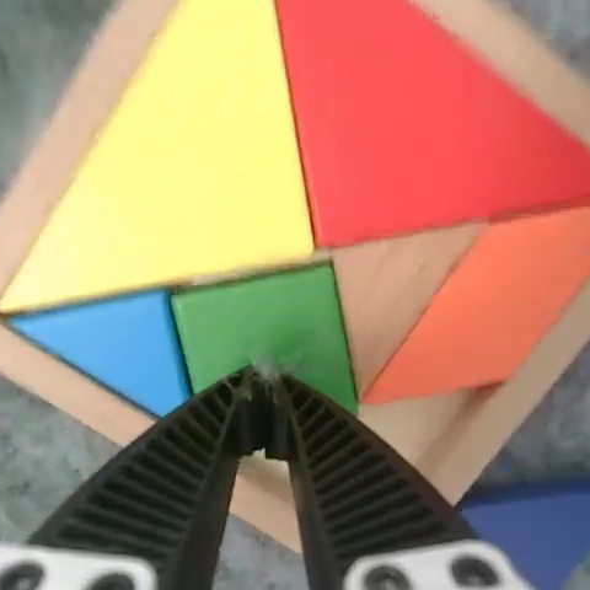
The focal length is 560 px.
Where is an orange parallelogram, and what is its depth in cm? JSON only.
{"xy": [504, 296], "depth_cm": 12.2}
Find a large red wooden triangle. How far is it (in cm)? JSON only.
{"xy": [418, 111], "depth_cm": 11.4}
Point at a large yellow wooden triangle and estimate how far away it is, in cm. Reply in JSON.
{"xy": [186, 172], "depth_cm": 11.6}
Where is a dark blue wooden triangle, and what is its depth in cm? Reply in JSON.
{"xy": [553, 518], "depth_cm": 13.5}
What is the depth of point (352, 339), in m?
0.123
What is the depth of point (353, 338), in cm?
12.3
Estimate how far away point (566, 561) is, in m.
0.138
